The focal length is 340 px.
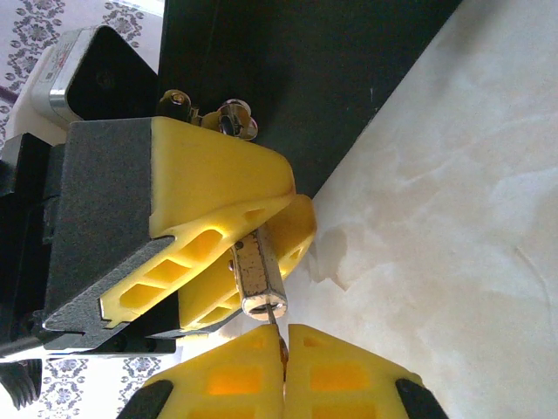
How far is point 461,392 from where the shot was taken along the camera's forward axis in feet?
0.28

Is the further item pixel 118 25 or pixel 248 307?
pixel 118 25

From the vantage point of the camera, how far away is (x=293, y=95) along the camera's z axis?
5.01 inches

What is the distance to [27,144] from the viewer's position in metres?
0.11

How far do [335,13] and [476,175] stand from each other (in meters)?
0.06

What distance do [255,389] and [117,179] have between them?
0.200 ft

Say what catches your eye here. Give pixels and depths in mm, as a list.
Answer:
- painted box [288, 70]: 117 mm

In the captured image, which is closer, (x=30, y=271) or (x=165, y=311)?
(x=30, y=271)

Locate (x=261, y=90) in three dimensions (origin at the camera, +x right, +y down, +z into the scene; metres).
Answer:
(-0.006, -0.044, 0.123)

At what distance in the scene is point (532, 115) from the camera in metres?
0.08

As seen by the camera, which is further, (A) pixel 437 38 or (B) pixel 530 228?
(A) pixel 437 38

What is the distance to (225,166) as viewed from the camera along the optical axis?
3.51 inches

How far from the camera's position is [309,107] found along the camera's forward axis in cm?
13.4

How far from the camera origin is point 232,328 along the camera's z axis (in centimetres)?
32.3

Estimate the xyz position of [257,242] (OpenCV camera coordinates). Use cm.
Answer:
(-0.6, 0.8, 9.8)

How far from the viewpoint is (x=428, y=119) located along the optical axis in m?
0.11

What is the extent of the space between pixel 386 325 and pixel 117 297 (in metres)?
0.09

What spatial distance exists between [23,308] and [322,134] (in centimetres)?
12.1
